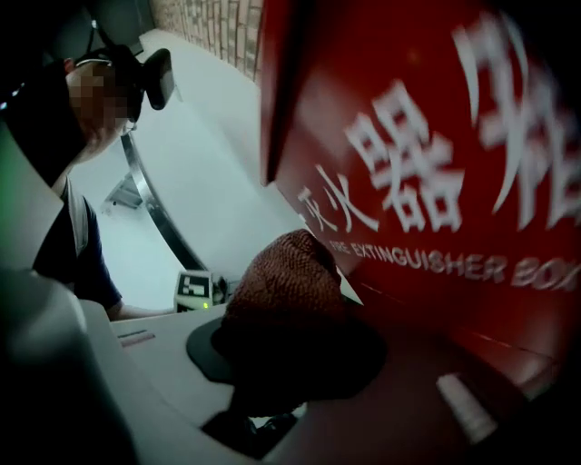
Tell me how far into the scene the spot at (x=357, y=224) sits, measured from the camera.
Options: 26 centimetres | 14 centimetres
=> 14 centimetres
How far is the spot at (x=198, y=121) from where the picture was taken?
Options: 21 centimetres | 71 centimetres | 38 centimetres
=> 38 centimetres
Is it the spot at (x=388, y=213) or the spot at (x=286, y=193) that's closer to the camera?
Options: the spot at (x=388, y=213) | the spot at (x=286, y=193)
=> the spot at (x=388, y=213)
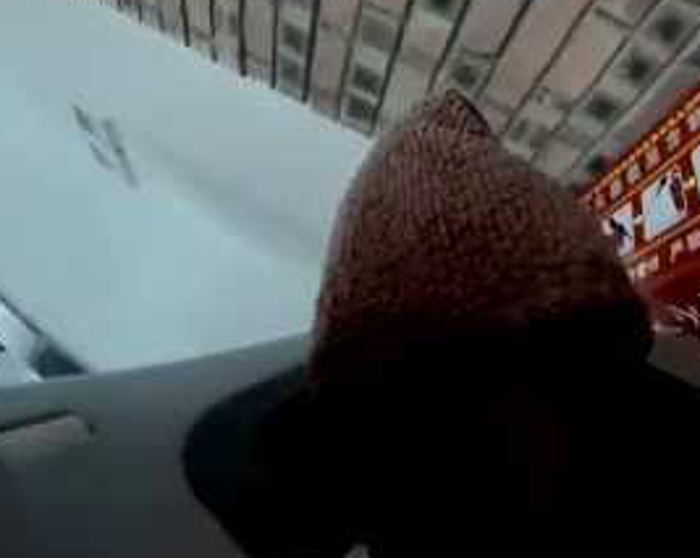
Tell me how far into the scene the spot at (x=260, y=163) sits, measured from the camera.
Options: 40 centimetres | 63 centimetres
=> 63 centimetres
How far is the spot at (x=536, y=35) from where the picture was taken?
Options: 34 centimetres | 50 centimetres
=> 34 centimetres
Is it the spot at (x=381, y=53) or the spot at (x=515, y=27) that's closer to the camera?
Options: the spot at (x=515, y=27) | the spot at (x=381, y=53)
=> the spot at (x=515, y=27)
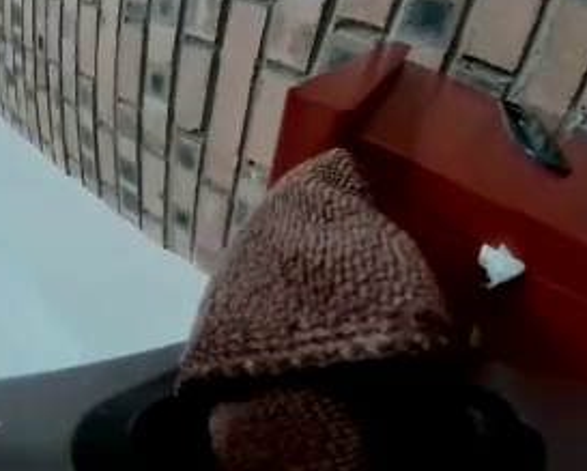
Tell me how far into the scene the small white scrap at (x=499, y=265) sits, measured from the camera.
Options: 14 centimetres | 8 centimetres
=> 8 centimetres
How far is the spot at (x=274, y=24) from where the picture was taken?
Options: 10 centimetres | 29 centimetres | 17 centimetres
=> 29 centimetres
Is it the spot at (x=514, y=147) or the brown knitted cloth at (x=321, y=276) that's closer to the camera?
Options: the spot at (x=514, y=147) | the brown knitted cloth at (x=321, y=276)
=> the brown knitted cloth at (x=321, y=276)
